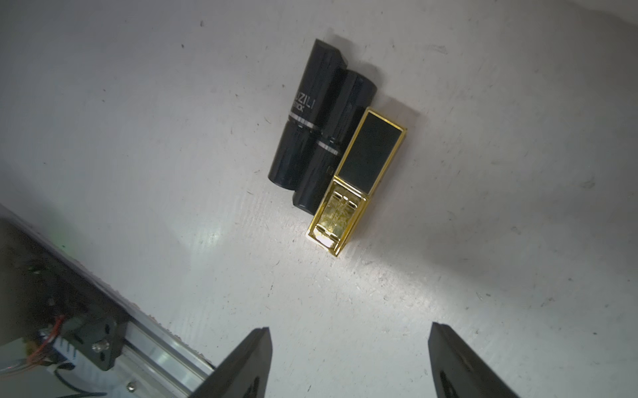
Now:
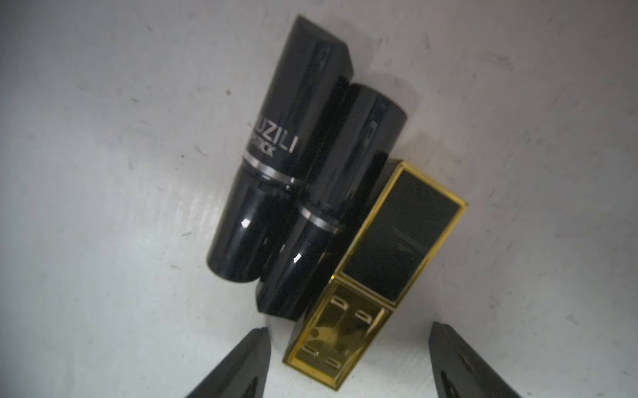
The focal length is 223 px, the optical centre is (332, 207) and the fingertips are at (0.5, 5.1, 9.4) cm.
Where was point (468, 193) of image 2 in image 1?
[426, 136]
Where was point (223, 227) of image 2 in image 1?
[277, 155]
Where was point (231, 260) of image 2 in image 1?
[281, 175]
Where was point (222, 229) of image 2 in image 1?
[277, 157]
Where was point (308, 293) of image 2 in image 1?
[321, 192]
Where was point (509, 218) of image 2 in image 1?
[456, 152]
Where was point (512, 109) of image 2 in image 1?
[450, 78]
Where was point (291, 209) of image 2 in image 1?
[313, 145]
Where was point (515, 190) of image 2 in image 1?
[459, 131]
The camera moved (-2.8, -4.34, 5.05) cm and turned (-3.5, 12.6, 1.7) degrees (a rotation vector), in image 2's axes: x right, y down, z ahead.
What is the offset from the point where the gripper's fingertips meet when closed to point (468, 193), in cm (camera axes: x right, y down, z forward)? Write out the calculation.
Same point in image 1: (426, 136)
Lens distortion: small
Without the rotation = (426, 136) rotated by (3.5, -12.6, -1.7) degrees = (371, 124)
Parallax in x = 371 - 468 = -97 px
Pixels from centre = 371 - 332 = 39 px
Depth = (focal length * move right - pixels from centre * move ahead) / parallax = (223 * (-2.8) - 39 * 5.05) / (-97) = (-624.4 - 196.95) / (-97) = -821.35 / (-97) = 8.5 cm
Right of the camera = (x - centre x) * depth / focal length = (468 - 332) * 8.5 / 223 = 5.2 cm
Down from the camera = (y - centre y) * depth / focal length = (193 - 207) * 8.5 / 223 = -0.5 cm
Offset = (right, down, depth) - fingertips = (5.2, -0.5, 8.5) - (0.5, 5.1, 9.4) = (4.7, -5.6, -0.9) cm
If I closed now, would that point be between the fingertips? no
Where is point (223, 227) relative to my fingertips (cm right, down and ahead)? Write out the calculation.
Same point in image 1: (277, 155)
Lens distortion: small
Without the rotation = (277, 155) rotated by (3.5, -12.6, -1.7) degrees = (218, 138)
Parallax in y = 138 - 227 = -89 px
Pixels from centre = 138 - 207 = -69 px
Depth = (focal length * move down - pixels from centre * move ahead) / parallax = (223 * (-4.34) - (-69) * 5.05) / (-89) = (-967.82 - (-348.45)) / (-89) = -619.37 / (-89) = 7.0 cm
Right of the camera = (x - centre x) * depth / focal length = (223 - 332) * 7.0 / 223 = -3.4 cm
Down from the camera = (y - centre y) * depth / focal length = (227 - 207) * 7.0 / 223 = 0.6 cm
Offset = (right, down, depth) - fingertips = (-3.4, 0.6, 7.0) - (0.5, 5.1, 9.4) = (-3.9, -4.5, -2.4) cm
If I closed now, would that point be between the fingertips? no
